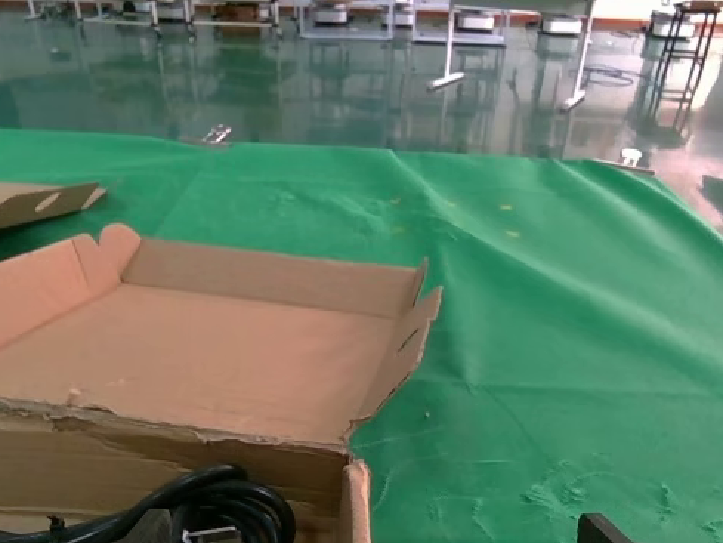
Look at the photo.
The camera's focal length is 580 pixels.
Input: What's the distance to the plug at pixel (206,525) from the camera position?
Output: Roughly 23.9 cm.
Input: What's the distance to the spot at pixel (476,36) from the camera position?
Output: Roughly 421.1 cm.
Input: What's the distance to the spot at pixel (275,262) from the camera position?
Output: Roughly 44.6 cm.
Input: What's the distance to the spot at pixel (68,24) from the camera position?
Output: Roughly 495.0 cm.
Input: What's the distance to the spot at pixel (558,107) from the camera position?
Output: Roughly 316.9 cm.
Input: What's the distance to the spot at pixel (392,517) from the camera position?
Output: Roughly 27.2 cm.
